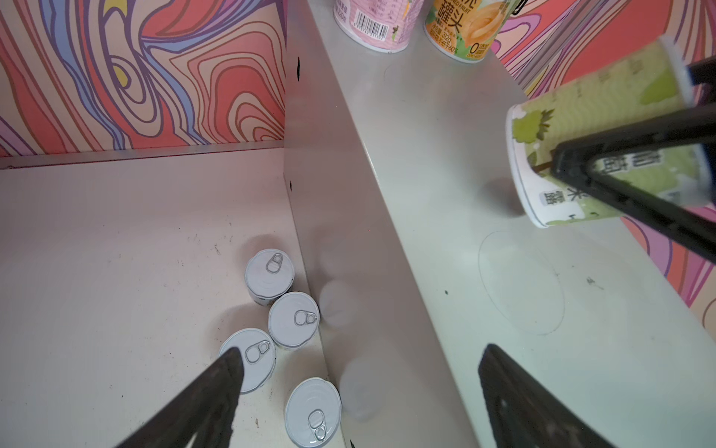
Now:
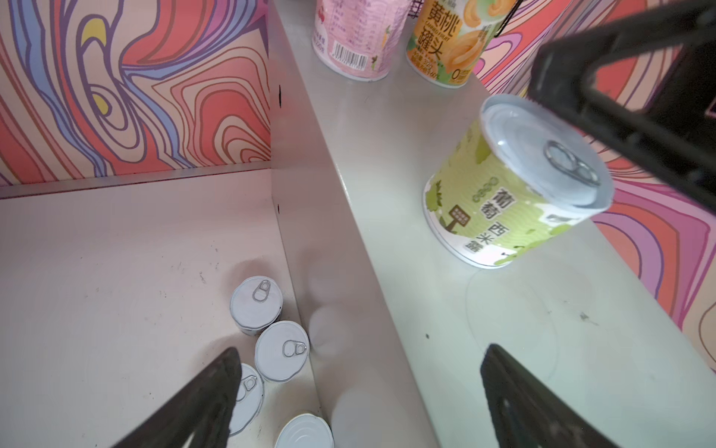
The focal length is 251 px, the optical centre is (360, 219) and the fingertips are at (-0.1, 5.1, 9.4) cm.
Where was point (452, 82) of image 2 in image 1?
[470, 57]
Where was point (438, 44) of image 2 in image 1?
[458, 17]
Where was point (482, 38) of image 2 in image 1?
[503, 10]
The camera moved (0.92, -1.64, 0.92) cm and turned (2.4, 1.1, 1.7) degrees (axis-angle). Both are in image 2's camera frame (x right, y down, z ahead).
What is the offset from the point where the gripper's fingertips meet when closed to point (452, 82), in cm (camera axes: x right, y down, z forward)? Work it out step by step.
Match in image 1: (470, 57)
Lens distortion: small, but non-square pixels can throw off triangulation
Depth by eye ≈ 25.4 cm
Right of the camera ≈ 9.4 cm
Down from the camera ≈ -13.0 cm
Offset = (right, down, depth) − fingertips = (9.4, -13.0, 25.4) − (-0.1, 5.1, 9.4) = (9.5, -18.1, 16.0) cm
Between the fingers? no
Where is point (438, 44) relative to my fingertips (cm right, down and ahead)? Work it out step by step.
Match in image 1: (458, 17)
Lens distortion: small, but non-square pixels can throw off triangulation
Depth by eye ≈ 23.1 cm
Right of the camera ≈ 7.3 cm
Down from the camera ≈ -15.1 cm
Offset = (right, down, depth) − fingertips = (7.3, -15.1, 23.1) − (-0.1, 5.1, 9.4) = (7.4, -20.2, 13.7) cm
Between the fingers? no
